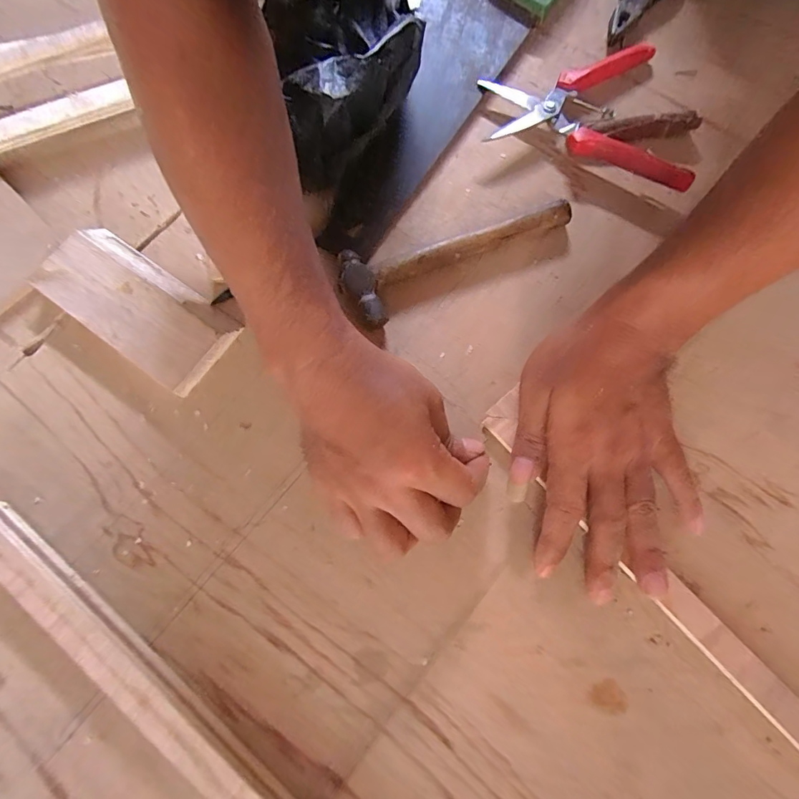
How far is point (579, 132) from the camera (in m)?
0.37
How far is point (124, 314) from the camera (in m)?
0.32
